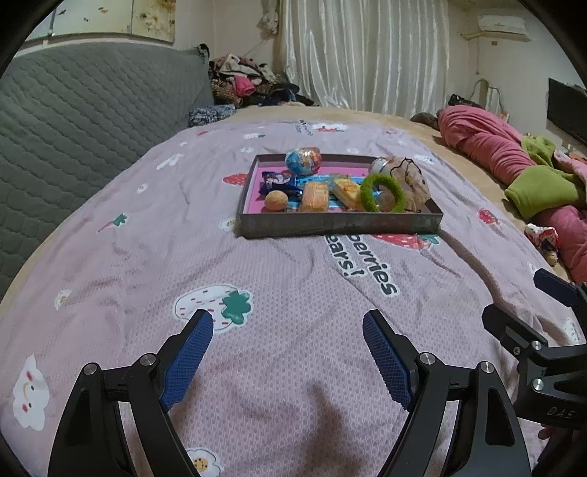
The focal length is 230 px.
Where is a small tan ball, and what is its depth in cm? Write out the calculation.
Location: (276, 200)
Edge pixels: (264, 201), (288, 201)
Size in pixels = 288 - 264 = 24 px
True size ~ 3.4 cm
Distance from the camera = focal length * true size / size in pixels = 230 * 3.4 / 24 = 32.6 cm
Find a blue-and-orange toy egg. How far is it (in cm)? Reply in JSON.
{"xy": [303, 160], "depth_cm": 39.9}
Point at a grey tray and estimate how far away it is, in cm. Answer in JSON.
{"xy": [330, 222], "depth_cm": 28.9}
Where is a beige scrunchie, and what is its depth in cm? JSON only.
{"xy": [413, 178], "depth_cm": 32.4}
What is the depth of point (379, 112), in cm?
220.1
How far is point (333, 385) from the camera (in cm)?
14.5
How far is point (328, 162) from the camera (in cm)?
45.7
